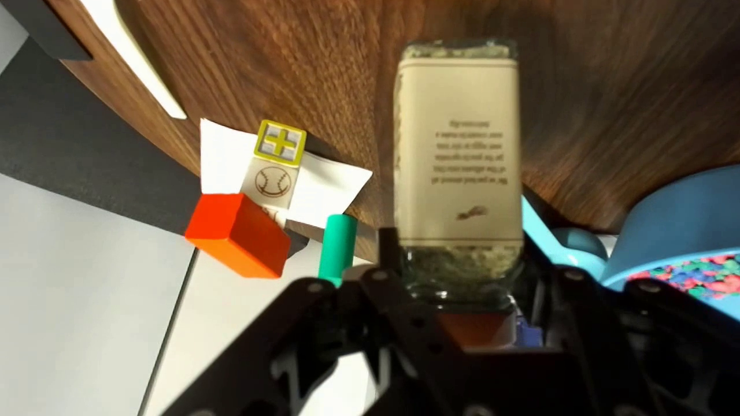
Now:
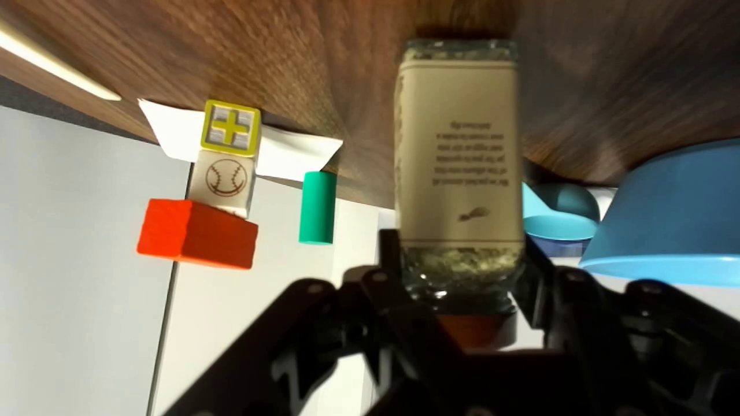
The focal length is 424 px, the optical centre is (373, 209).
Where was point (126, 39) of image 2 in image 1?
[216, 49]
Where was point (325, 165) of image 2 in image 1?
[349, 204]
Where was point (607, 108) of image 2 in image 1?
[609, 130]
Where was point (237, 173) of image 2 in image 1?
[283, 179]
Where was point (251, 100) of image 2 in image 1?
[301, 120]
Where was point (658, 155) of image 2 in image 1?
[656, 189]
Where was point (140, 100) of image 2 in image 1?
[202, 120]
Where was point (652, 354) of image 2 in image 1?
on the gripper
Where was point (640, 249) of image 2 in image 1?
[651, 257]
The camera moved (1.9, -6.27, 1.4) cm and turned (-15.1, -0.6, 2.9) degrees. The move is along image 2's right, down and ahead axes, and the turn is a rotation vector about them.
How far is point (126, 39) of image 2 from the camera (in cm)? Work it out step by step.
Same point in image 1: (216, 49)
Lens distortion: small
With the camera's turn undone = (216, 49) rotated by (15.1, 0.6, -2.9) degrees = (186, -85)
Shift in y = -85 − 39 = -124 px
Pixels from centre = -85 − 209 = -294 px
Depth = (focal length × move down − pixels from centre × move ahead) / shift = (424 × (-6.27) − (-294) × 1.4) / (-124) = (-2658.48 − (-411.6)) / (-124) = -2246.88 / (-124) = 18.1 cm
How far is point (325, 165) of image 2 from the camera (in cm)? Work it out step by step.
Same point in image 1: (349, 204)
Lens distortion: small
With the camera's turn undone = (349, 204) rotated by (15.1, 0.6, -2.9) degrees = (349, 90)
Shift in y = 90 − 165 = -75 px
Pixels from centre = 90 − 209 = -119 px
Depth = (focal length × move down − pixels from centre × move ahead) / shift = (424 × (-6.27) − (-119) × 1.4) / (-75) = (-2658.48 − (-166.6)) / (-75) = -2491.88 / (-75) = 33.2 cm
